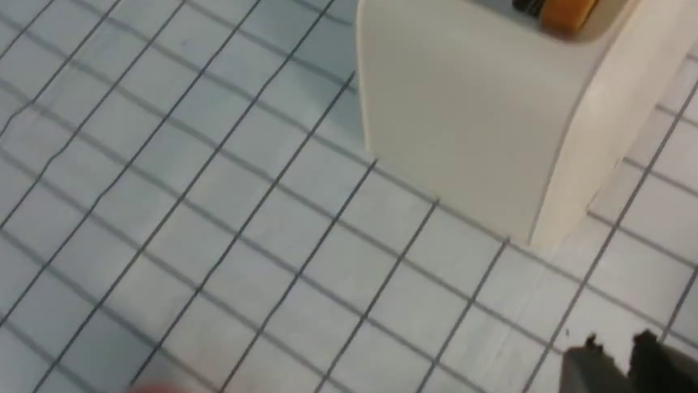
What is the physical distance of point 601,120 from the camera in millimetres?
302

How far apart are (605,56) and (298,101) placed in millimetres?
252

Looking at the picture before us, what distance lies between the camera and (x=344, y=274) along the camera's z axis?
44.0 cm

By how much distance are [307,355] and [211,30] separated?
0.253 meters

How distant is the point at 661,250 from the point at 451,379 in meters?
0.140

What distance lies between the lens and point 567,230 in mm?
414

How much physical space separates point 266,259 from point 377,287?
7.2cm

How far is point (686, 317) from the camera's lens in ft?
1.328

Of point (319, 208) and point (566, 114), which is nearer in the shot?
point (566, 114)

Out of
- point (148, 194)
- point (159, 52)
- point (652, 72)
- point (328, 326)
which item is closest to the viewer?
point (652, 72)

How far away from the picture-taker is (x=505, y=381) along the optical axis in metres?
0.398

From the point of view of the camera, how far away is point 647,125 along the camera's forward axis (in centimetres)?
45.7

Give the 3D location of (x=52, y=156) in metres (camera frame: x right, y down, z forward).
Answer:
(-0.207, -0.028, 0.511)

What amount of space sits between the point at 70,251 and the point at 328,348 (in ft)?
0.609

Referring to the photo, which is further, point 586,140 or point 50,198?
point 50,198

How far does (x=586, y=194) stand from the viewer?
0.387 meters

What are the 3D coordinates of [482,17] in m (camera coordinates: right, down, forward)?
(0.052, -0.071, 0.296)

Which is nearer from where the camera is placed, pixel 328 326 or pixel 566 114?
pixel 566 114

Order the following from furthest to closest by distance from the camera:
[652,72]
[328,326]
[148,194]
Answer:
[148,194]
[328,326]
[652,72]

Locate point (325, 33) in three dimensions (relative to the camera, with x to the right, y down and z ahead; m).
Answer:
(-0.016, -0.113, 0.519)

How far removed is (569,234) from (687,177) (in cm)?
7.9

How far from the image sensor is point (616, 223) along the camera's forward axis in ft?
1.423

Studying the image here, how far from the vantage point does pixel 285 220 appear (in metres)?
0.461
